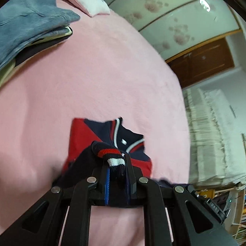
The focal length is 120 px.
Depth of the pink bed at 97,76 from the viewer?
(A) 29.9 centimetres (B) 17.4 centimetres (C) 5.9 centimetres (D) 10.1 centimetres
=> (A) 29.9 centimetres
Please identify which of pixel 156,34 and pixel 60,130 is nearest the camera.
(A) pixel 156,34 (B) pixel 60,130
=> (B) pixel 60,130
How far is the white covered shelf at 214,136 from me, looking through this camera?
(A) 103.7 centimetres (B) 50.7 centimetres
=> (A) 103.7 centimetres
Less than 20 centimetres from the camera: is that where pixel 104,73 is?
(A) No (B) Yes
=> (A) No
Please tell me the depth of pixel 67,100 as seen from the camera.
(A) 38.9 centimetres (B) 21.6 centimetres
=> (B) 21.6 centimetres
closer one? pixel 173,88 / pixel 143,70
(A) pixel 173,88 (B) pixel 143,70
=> (B) pixel 143,70
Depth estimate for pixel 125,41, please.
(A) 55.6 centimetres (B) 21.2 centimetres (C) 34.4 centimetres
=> (A) 55.6 centimetres
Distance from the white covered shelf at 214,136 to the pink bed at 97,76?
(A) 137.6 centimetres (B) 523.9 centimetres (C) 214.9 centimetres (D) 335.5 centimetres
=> (A) 137.6 centimetres
